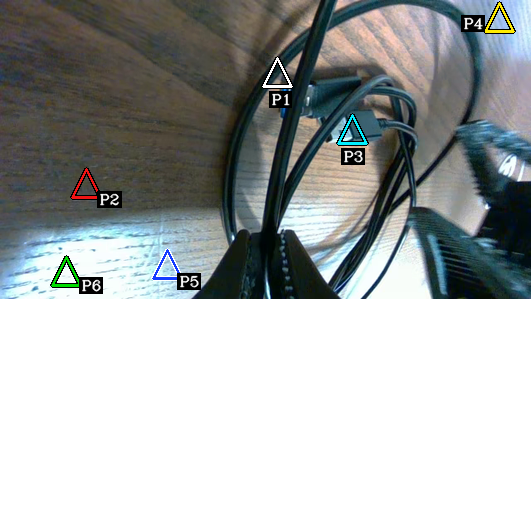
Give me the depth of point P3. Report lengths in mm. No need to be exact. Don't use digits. One hundred twenty-five millimetres.
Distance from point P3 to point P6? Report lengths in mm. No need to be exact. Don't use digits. One hundred seventeen millimetres.
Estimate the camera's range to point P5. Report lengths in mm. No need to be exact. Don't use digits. Ninety-seven millimetres.
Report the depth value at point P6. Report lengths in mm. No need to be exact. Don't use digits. Seventy-five millimetres.
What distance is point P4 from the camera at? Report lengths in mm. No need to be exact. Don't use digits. Two hundred ten millimetres.
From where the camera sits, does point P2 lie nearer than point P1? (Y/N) Y.
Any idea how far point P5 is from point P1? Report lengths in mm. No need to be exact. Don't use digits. Seventy-nine millimetres.
